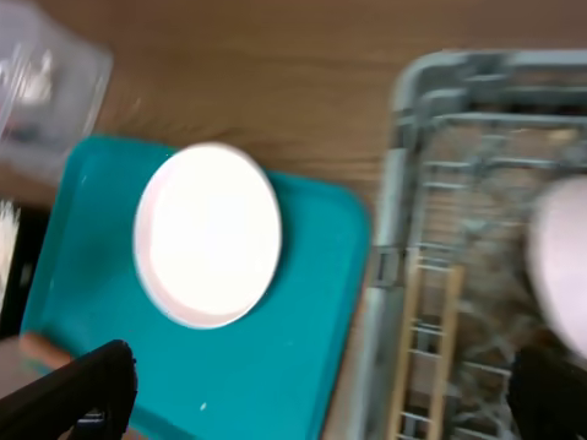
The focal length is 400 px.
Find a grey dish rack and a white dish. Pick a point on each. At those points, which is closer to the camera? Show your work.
Grey dish rack: at (516, 119), depth ≈ 31.6 cm
White dish: at (208, 217), depth ≈ 42.8 cm
Depths: 31.6 < 42.8
Closer to the camera: grey dish rack
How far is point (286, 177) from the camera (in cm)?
39.7
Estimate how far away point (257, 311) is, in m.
0.399
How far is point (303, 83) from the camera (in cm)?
41.5
